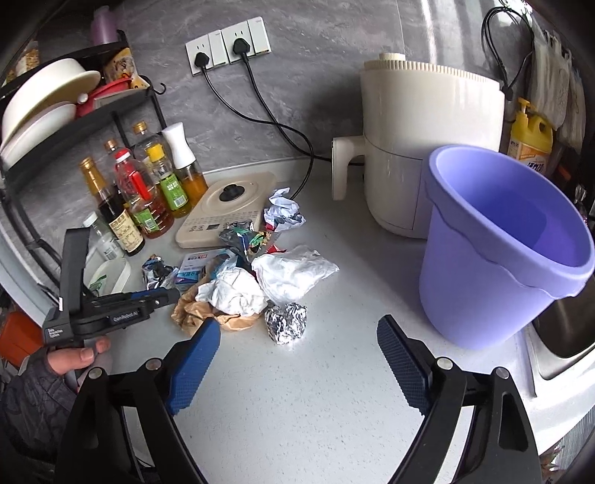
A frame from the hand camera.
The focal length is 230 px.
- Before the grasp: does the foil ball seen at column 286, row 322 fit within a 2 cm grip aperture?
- No
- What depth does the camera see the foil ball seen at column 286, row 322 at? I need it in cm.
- It's about 23.1 cm away.
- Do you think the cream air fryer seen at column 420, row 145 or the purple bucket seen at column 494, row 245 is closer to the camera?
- The purple bucket is closer.
